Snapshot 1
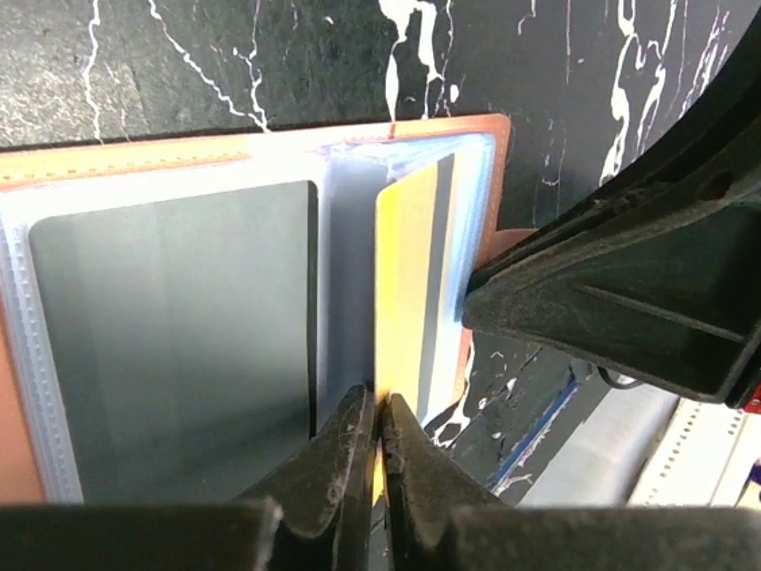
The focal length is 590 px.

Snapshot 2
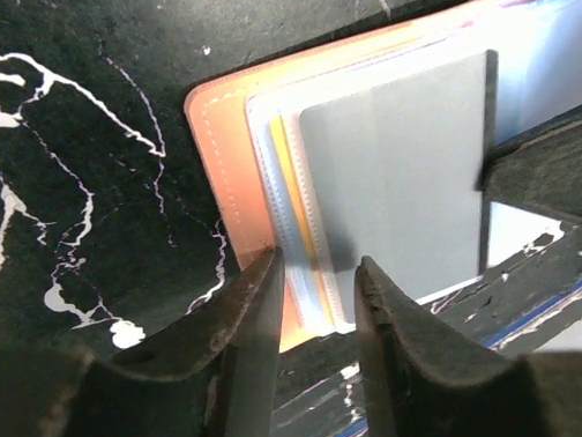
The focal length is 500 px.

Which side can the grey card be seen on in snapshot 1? left
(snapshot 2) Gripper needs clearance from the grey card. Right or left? left
